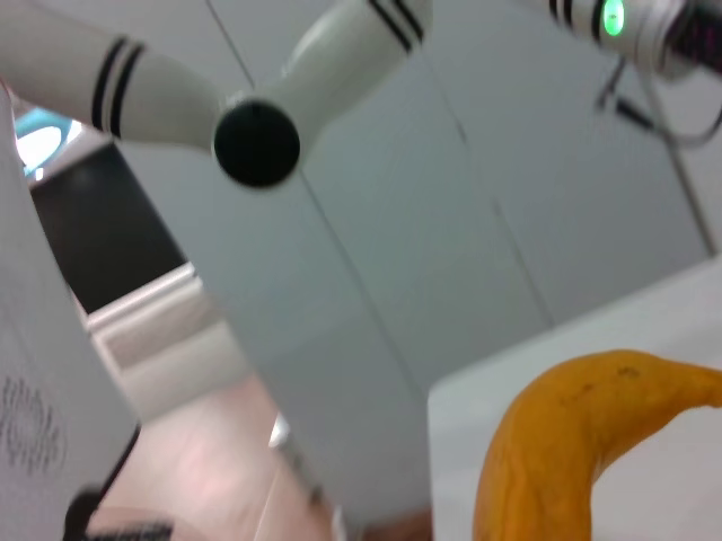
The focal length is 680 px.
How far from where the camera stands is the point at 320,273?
64.91 inches

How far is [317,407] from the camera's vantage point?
1800 millimetres

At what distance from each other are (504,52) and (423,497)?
3.825ft

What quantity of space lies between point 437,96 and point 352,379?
2.413 feet

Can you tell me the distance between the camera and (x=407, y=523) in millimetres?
1902

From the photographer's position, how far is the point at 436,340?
1.68m

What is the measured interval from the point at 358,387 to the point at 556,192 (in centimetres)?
69.2

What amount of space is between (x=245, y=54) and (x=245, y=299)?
586mm

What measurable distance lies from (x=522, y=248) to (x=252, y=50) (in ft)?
2.41

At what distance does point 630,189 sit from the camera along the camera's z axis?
148.9 cm

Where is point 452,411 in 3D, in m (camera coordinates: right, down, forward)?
(0.089, 0.148, 0.721)

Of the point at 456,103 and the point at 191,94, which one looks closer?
the point at 191,94

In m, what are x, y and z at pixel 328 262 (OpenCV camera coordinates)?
(-0.096, -0.024, 1.637)

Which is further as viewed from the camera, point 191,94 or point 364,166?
point 364,166

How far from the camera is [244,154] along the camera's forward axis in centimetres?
41.0

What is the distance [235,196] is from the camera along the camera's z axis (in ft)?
5.25

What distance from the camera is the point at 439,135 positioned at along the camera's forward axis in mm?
1497

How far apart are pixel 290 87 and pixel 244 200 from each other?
1213mm

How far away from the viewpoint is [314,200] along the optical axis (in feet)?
5.21

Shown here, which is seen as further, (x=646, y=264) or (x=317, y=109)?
(x=646, y=264)

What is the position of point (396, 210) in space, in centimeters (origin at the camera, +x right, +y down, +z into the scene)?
(6.4, -14.3, 157.2)
